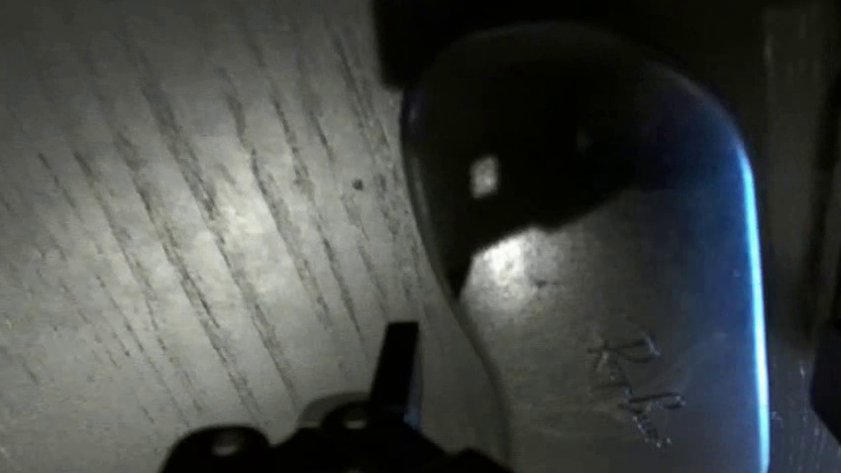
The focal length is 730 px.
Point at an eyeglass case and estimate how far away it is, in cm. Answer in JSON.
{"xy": [611, 316], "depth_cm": 17.8}
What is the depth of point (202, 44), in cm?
16.6
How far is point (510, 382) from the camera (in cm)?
18.9
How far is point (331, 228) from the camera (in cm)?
19.4
